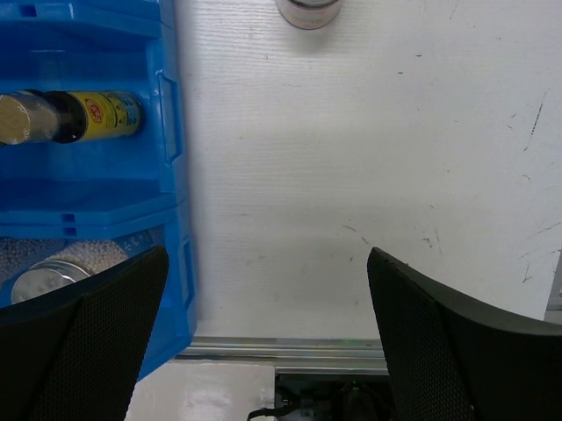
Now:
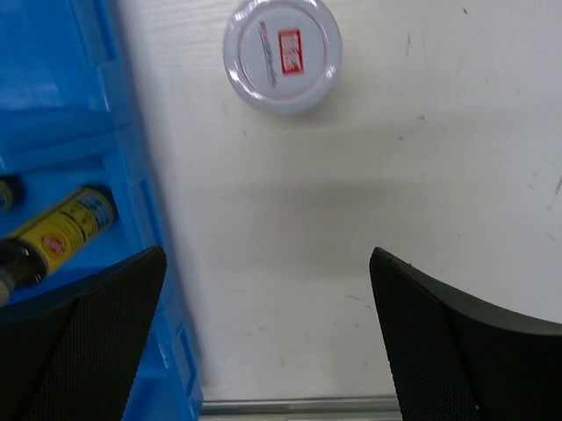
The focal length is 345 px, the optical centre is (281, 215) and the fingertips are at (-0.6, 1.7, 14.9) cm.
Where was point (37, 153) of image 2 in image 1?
[99, 12]
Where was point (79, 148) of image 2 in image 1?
[131, 24]
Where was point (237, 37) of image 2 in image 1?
out of view
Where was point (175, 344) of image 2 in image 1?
[180, 252]
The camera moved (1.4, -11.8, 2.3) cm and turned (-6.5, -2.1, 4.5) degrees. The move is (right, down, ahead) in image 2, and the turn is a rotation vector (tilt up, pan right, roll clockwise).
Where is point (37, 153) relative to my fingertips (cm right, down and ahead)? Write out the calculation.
In image 1: (99, 12)
Lens distortion: small
Without the rotation = (99, 12) rotated by (6.5, 2.1, -4.5) degrees = (84, -24)
Disparity in y = -24 - 153 = -177 px
Pixels from centre = -24 - 215 = -239 px
Depth = (focal length * move down - pixels from centre * move ahead) / disparity = (345 * (-11.8) - (-239) * 2.3) / (-177) = (-4071 - (-549.7)) / (-177) = -3521.3 / (-177) = 19.9 cm
Right of the camera ≈ -14.3 cm
Down from the camera ≈ -3.7 cm
From the fingertips = (right, down, depth) - fingertips = (-14.3, -3.7, 19.9) - (-0.6, 1.7, 14.9) = (-13.7, -5.4, 5.0) cm
Between the fingers? no
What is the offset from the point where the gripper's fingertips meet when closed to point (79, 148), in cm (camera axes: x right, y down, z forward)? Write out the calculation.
In image 1: (131, 24)
Lens distortion: small
Without the rotation = (131, 24) rotated by (6.5, 2.1, -4.5) degrees = (119, -14)
Disparity in y = -14 - 148 = -162 px
Pixels from centre = -14 - 215 = -229 px
Depth = (focal length * move down - pixels from centre * move ahead) / disparity = (345 * (-11.8) - (-229) * 2.3) / (-162) = (-4071 - (-526.7)) / (-162) = -3544.3 / (-162) = 21.9 cm
Right of the camera ≈ -13.0 cm
Down from the camera ≈ -4.3 cm
From the fingertips = (right, down, depth) - fingertips = (-13.0, -4.3, 21.9) - (-0.6, 1.7, 14.9) = (-12.4, -6.0, 7.0) cm
Between the fingers? no
